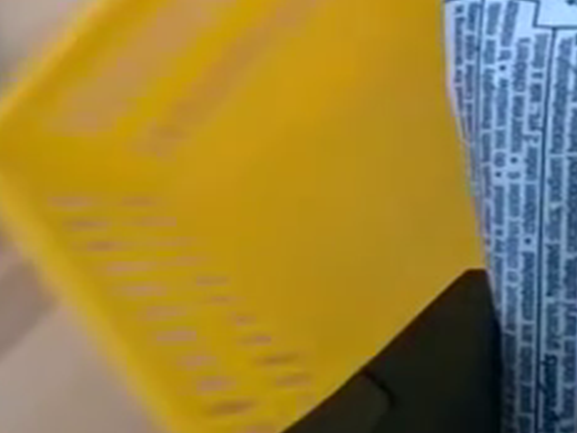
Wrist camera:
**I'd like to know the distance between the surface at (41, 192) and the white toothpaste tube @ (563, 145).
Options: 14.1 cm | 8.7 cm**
14.1 cm

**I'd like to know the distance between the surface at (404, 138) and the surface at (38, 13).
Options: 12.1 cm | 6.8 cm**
12.1 cm

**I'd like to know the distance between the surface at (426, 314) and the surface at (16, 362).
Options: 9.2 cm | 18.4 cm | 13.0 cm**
18.4 cm

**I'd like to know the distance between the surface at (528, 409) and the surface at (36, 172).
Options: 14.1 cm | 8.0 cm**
14.1 cm

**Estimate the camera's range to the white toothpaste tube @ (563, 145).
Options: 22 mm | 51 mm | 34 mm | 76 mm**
76 mm

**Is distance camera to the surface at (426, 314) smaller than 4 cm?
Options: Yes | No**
No

